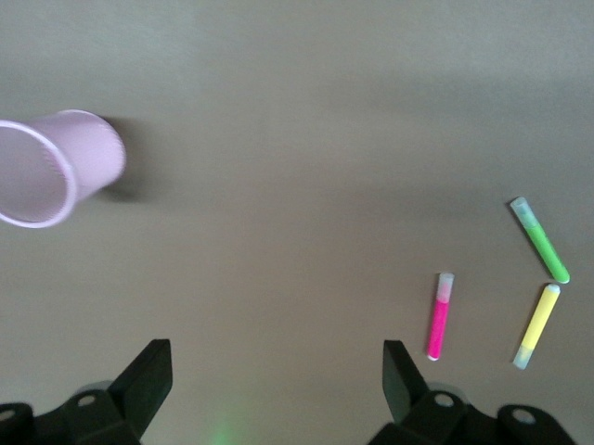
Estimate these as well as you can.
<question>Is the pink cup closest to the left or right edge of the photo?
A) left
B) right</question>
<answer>A</answer>
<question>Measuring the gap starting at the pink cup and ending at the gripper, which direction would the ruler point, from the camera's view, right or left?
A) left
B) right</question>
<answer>B</answer>
